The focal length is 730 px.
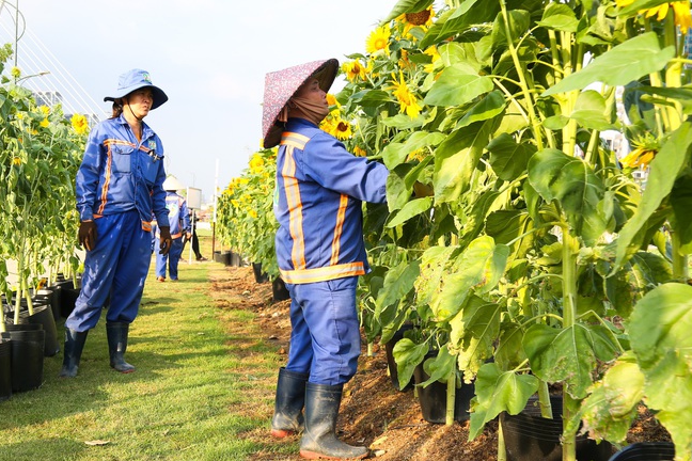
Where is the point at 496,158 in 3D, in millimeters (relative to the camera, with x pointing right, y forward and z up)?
(349, 1701, 168)

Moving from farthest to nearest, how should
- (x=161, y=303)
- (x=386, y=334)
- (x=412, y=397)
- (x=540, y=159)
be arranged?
1. (x=161, y=303)
2. (x=412, y=397)
3. (x=386, y=334)
4. (x=540, y=159)

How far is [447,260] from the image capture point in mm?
2006

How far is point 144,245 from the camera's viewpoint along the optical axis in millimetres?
5259

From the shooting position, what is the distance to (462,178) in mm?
1656

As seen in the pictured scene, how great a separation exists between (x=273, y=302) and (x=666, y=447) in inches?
283

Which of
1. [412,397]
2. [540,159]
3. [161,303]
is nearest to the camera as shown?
[540,159]

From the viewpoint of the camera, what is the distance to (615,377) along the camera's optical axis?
1250mm

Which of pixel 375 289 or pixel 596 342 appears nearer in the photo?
pixel 596 342

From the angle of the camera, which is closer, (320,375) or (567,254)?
(567,254)

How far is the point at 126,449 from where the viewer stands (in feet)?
11.2

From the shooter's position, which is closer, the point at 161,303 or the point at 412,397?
the point at 412,397

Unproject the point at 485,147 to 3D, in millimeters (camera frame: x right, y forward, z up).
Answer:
(319, 1675, 189)

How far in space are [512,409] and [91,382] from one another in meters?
3.88

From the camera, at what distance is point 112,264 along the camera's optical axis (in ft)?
16.6

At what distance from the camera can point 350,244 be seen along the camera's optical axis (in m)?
3.15

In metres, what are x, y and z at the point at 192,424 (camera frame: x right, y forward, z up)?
(-0.80, 3.84, -1.01)

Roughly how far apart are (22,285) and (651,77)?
5.16 m

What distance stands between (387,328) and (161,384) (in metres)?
2.29

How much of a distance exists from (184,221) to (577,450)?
1386cm

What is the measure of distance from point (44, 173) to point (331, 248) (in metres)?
2.86

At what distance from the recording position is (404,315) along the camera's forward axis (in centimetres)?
315

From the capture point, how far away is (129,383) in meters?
4.80
